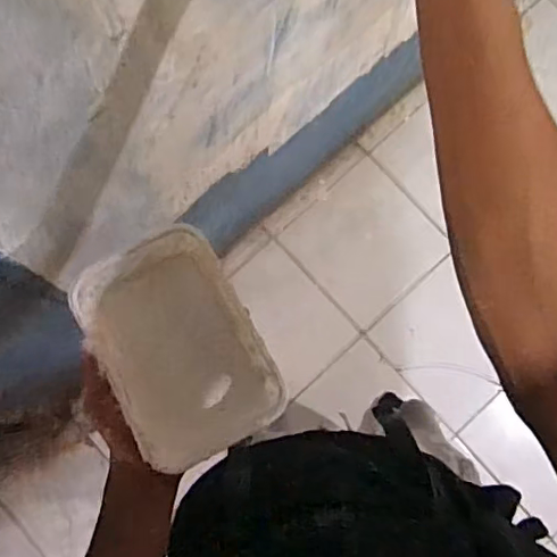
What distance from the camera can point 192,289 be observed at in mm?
557

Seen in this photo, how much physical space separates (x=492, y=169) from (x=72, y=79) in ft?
0.91

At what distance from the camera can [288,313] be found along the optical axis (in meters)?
1.50

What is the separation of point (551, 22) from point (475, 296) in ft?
5.22

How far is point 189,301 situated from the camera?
0.56m

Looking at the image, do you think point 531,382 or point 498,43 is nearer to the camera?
point 498,43

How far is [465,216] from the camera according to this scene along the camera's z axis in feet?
1.14

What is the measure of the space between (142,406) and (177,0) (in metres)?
0.30

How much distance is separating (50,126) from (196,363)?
0.22 metres

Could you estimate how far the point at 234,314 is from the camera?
0.52 m

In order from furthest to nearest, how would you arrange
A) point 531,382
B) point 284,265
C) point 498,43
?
point 284,265 → point 531,382 → point 498,43

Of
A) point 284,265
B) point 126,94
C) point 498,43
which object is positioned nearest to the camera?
point 498,43

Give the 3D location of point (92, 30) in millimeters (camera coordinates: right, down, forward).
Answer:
(-119, -159, 411)

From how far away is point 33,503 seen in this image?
4.843 feet

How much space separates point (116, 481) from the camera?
0.52 meters

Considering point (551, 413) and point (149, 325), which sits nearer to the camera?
point (551, 413)

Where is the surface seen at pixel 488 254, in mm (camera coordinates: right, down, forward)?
(110, -13, 342)

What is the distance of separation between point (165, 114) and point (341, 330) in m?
1.00

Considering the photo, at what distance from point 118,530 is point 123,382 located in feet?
0.38

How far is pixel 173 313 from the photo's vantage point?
55.0 cm

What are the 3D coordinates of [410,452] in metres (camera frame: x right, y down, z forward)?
(0.125, 0.165, 0.622)

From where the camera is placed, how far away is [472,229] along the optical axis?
34.5 cm

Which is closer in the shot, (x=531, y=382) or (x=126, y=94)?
(x=531, y=382)
